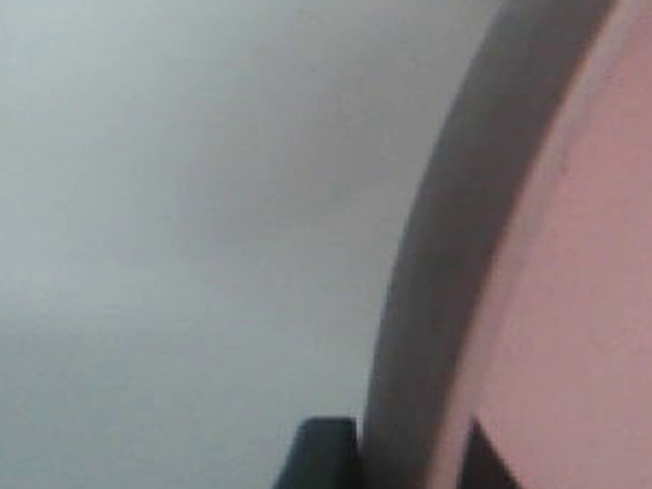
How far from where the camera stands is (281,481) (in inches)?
3.88

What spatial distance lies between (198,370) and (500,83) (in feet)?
0.435

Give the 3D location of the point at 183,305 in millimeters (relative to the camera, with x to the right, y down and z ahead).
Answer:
(-27, 11, 207)

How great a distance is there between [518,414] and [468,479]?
1.19 inches

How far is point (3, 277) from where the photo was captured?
0.613ft

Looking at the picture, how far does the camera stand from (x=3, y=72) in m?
0.174

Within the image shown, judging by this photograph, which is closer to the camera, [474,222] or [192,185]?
[474,222]

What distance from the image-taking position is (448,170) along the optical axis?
0.098 meters

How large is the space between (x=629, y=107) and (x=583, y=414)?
0.037 m

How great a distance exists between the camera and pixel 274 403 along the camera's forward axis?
0.225 metres

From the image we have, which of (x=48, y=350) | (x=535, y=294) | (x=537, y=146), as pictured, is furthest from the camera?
(x=48, y=350)

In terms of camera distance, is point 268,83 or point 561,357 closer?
point 561,357

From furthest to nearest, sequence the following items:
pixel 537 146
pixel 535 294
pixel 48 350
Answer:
pixel 48 350 → pixel 535 294 → pixel 537 146

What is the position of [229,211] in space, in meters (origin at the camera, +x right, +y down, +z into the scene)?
(-0.018, -0.006, 0.204)

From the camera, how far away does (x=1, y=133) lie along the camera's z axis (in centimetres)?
17.8

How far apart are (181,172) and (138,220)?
0.012 meters

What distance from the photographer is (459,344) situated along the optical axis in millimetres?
87

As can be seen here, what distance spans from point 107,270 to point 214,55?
0.043 meters

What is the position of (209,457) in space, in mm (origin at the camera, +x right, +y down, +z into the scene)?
(-23, 43, 222)

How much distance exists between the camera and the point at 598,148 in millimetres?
115

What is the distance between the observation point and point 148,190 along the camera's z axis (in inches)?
7.66

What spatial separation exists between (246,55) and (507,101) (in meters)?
0.109

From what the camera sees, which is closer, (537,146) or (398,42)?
(537,146)
